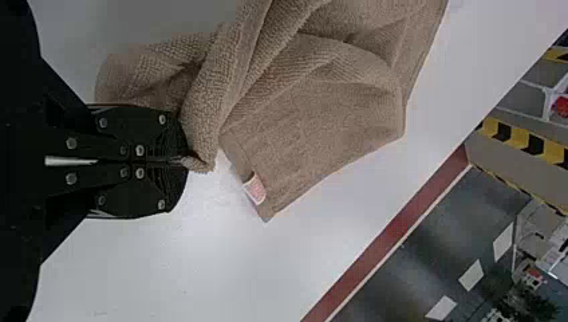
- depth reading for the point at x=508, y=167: 7 feet
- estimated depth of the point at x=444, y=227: 11 feet
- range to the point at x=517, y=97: 6 feet
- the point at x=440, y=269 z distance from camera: 14 feet
